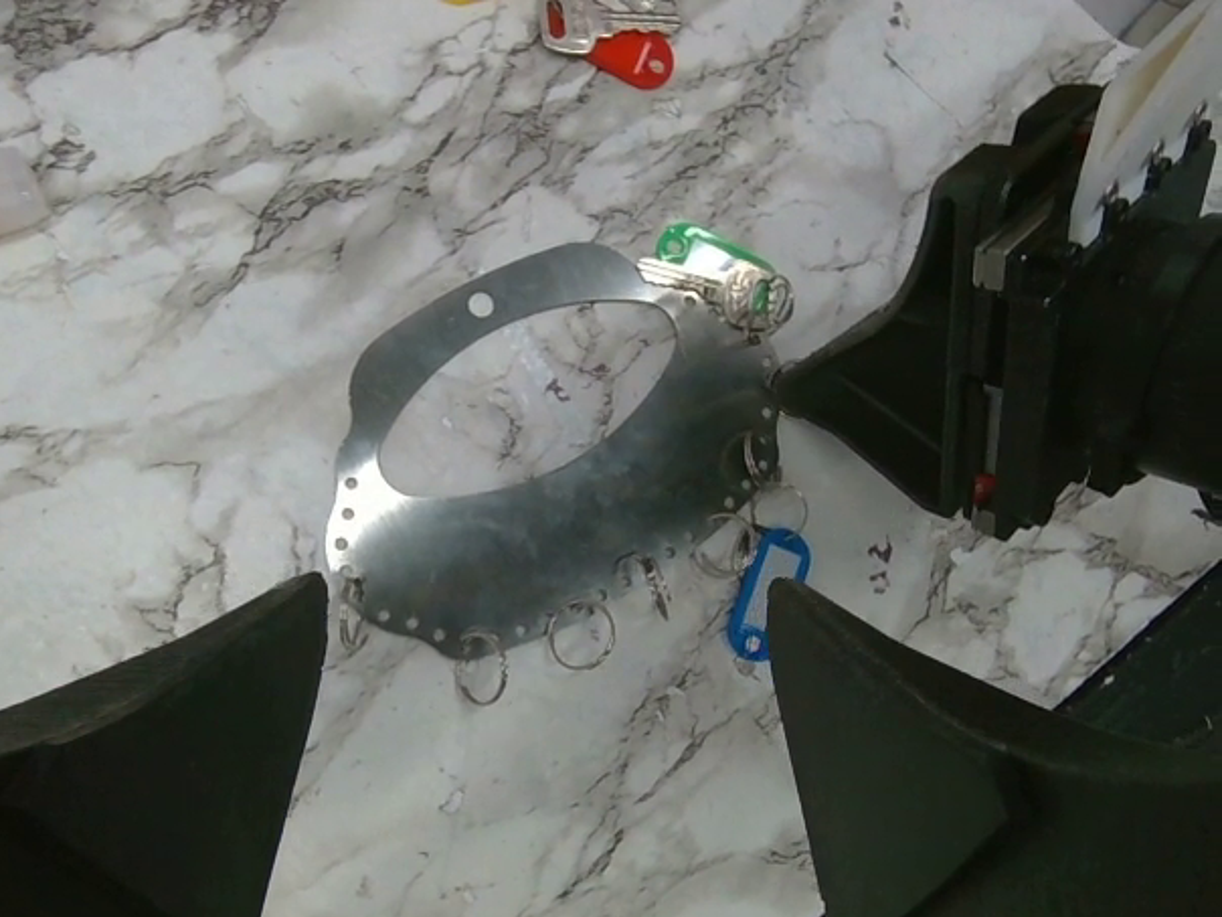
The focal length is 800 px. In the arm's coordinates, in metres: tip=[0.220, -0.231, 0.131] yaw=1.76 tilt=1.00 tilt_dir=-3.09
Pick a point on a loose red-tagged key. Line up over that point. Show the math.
Loose red-tagged key: pixel (626, 51)
Going straight down, the gripper lands at: (483, 590)
Error right in the image ≈ 0.047 m
Error up in the image ≈ 0.195 m
Image right, in the arm's axes = (cos(yaw), sin(yaw)) = (cos(1.76), sin(1.76)) = (-0.188, 0.982)
Image up, in the arm's axes = (-sin(yaw), cos(yaw)) = (-0.982, -0.188)
Move = error right · image right + error up · image up = 0.047 · (-0.188, 0.982) + 0.195 · (-0.982, -0.188) = (-0.200, 0.009) m
New position = tip + move = (0.220, -0.231) + (-0.200, 0.009) = (0.020, -0.222) m
Distance to move = √((-0.200)² + 0.009²) = 0.200 m
Lined up to begin with (within 0.02 m)? 0.200 ≥ 0.02, so no
